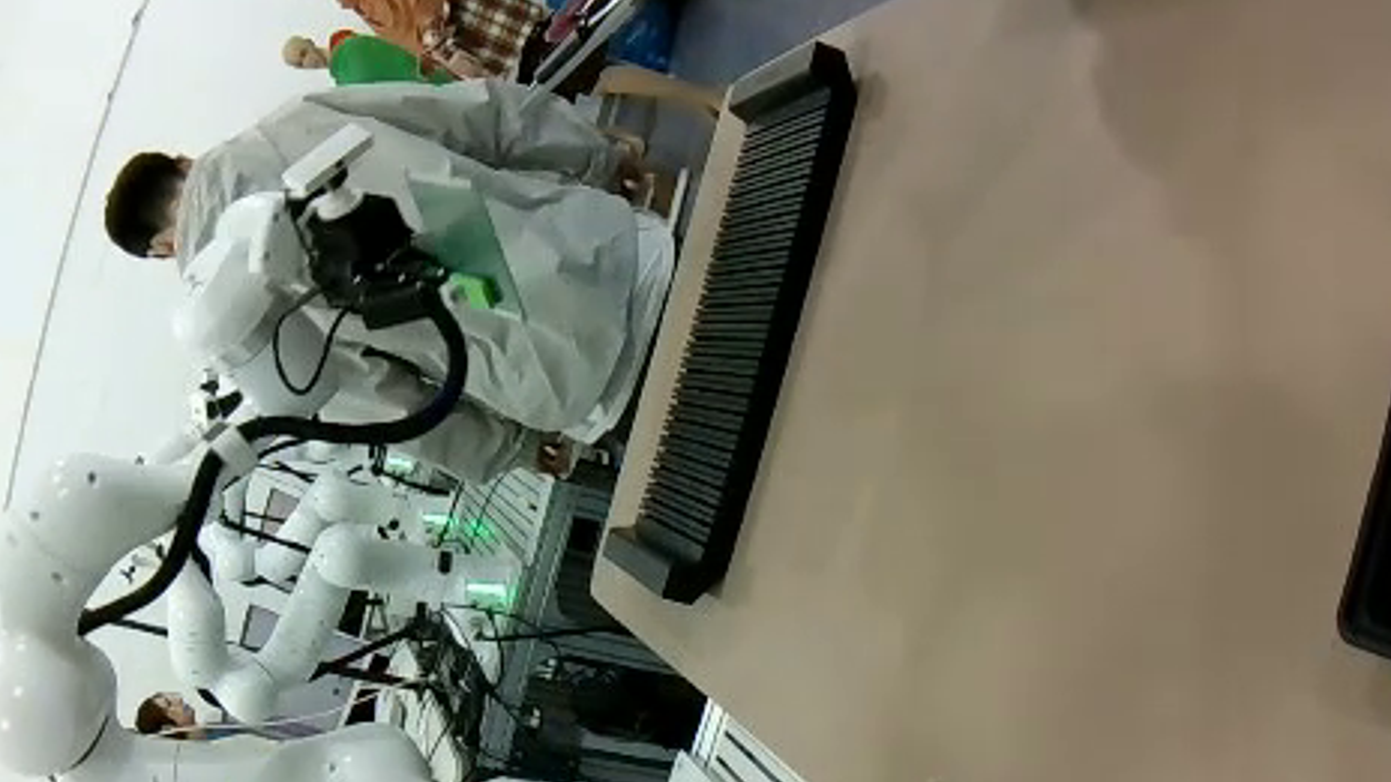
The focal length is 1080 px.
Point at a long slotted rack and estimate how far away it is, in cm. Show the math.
Location: (732, 328)
Opposite edges: (656, 593), (813, 46)
Size in pixels = sqrt((813 - 656)**2 + (593 - 46)**2) = 569 px
Real size ~ 47.7 cm
Distance from the camera = focal length * real size / size in pixels = 1080 * 47.7 / 569 = 90.5 cm
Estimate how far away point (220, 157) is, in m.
1.514
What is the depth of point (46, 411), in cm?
450.6
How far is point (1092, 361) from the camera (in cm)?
51.5
